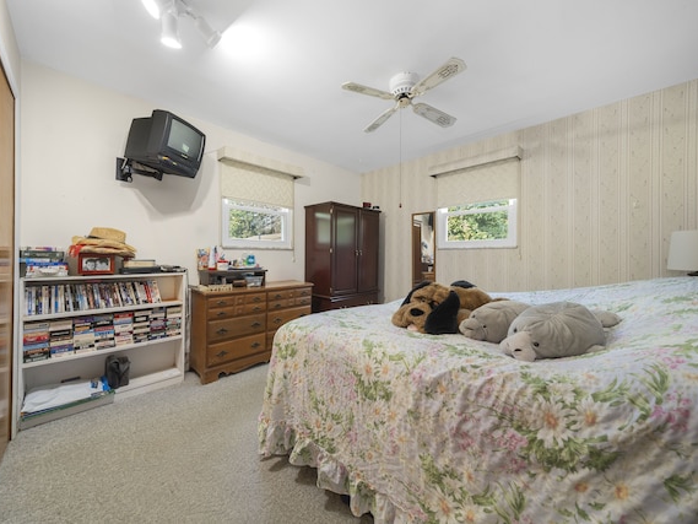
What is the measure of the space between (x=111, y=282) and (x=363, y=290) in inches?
113

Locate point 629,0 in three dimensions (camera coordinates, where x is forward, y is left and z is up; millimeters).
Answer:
(1642, -1597, 1490)

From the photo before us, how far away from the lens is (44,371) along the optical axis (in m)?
2.11

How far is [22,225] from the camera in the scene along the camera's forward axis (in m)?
2.02

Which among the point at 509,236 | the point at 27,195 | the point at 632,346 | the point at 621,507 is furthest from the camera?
the point at 509,236

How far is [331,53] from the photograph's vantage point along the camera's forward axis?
1.99m

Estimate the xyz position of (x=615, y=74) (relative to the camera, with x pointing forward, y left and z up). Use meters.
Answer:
(2.28, -2.11, 1.49)

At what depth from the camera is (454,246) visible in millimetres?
3779

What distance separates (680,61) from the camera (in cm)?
216

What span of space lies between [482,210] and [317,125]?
7.41 ft

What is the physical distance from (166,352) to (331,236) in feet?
7.33

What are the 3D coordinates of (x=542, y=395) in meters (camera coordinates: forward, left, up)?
(0.83, -0.56, -0.39)

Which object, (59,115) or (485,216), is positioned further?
(485,216)

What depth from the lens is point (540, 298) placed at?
221 centimetres

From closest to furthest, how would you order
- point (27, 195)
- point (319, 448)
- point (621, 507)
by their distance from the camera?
1. point (621, 507)
2. point (319, 448)
3. point (27, 195)

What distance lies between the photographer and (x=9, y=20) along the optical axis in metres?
1.64

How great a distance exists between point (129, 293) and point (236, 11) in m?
2.25

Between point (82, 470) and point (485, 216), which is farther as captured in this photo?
point (485, 216)

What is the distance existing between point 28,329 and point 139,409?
93cm

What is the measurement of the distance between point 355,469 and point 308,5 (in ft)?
8.02

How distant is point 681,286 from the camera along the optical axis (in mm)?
1732

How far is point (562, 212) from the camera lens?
3007 mm
